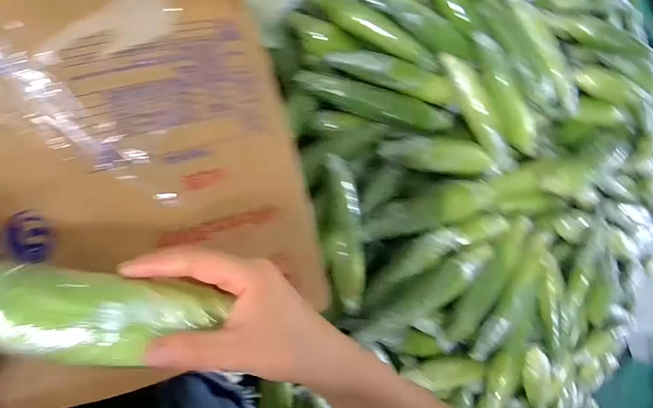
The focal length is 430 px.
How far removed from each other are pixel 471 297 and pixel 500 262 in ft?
0.255

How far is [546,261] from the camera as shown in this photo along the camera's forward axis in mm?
700

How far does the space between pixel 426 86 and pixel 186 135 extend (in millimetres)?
461

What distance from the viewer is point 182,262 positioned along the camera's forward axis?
0.228 metres

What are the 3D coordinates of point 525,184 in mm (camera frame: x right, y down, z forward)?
(357, -28, 709)

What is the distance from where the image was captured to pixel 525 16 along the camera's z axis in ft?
2.178

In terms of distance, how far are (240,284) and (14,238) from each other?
0.179 metres

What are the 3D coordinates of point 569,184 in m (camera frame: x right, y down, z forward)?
(0.460, -0.025, 0.715)

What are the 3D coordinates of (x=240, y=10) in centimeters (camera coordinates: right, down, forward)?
(-7.4, -17.9, 36.3)

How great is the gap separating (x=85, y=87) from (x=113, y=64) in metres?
0.031

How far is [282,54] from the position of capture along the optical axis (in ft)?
2.162

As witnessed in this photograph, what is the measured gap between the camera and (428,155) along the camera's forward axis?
69.4cm

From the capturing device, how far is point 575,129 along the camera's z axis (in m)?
0.687

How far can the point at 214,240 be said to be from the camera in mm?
339

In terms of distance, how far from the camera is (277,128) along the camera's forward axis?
0.386 meters

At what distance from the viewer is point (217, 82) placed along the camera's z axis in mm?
356
